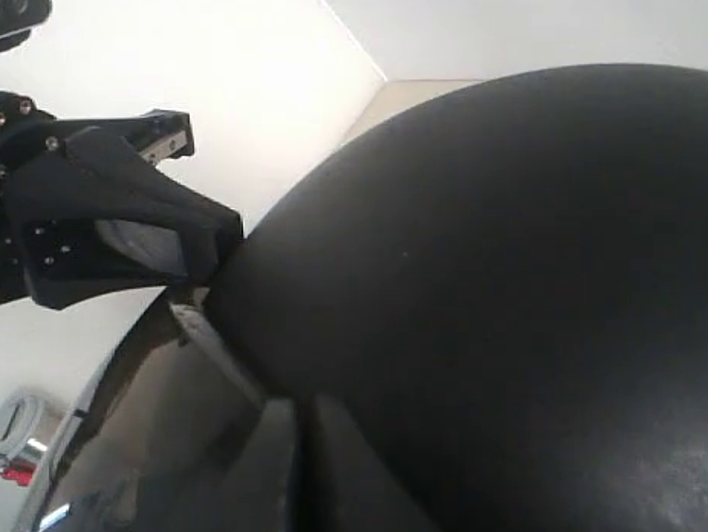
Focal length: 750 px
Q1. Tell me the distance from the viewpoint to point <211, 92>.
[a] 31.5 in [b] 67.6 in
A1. [a] 31.5 in

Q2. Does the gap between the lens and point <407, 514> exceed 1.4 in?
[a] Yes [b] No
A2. [a] Yes

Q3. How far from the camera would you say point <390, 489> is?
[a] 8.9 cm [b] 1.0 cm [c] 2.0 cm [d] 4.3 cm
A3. [a] 8.9 cm

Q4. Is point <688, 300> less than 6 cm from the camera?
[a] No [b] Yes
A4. [a] No

